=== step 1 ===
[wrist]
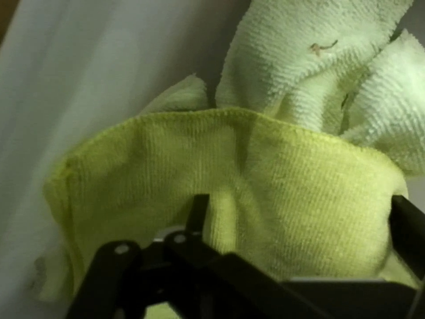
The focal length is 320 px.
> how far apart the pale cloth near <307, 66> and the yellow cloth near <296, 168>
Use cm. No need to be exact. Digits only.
5
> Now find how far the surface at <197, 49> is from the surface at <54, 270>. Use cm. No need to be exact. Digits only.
14
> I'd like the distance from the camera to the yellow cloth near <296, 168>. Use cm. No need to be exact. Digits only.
13
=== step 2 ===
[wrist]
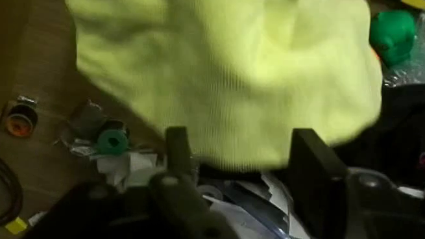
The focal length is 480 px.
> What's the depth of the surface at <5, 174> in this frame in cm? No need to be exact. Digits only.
81
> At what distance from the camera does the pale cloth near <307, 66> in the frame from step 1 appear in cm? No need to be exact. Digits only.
14
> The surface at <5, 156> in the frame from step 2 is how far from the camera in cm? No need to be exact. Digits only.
80
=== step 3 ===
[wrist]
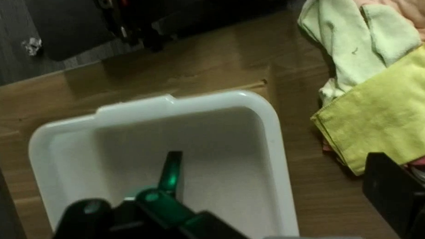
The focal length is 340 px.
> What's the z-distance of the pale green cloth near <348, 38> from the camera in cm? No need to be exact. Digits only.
57
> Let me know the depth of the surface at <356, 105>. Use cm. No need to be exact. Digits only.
57
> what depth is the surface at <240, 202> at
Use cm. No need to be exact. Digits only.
43
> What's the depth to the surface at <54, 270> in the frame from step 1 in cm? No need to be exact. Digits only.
18
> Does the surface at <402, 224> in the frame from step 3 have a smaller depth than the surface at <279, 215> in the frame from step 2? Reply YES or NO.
YES
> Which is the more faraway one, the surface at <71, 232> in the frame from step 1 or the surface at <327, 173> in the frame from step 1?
surface at <71, 232> in the frame from step 1
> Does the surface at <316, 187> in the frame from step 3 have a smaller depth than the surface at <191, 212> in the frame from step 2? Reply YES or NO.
NO
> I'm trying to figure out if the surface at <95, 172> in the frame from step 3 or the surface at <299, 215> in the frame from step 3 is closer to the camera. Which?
surface at <95, 172> in the frame from step 3
